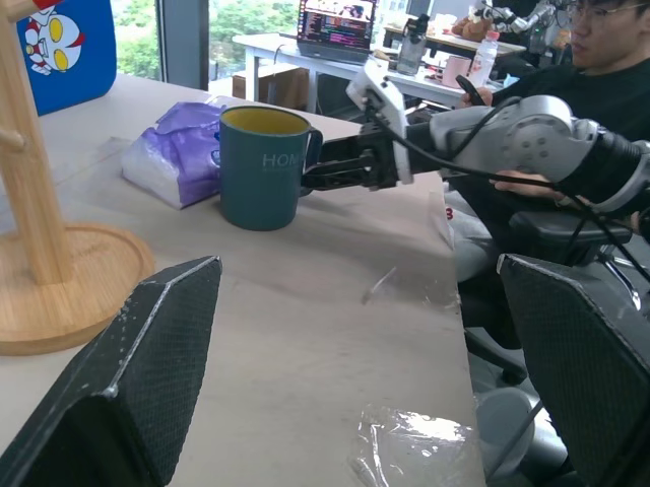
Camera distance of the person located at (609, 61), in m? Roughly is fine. 0.85 m
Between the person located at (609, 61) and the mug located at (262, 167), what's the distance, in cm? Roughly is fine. 91 cm
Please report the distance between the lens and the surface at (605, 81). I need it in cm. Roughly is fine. 86 cm
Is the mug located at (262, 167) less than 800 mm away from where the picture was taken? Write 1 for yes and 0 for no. 1
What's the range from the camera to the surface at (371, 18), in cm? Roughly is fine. 130 cm
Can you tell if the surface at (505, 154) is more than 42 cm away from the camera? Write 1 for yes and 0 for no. 0
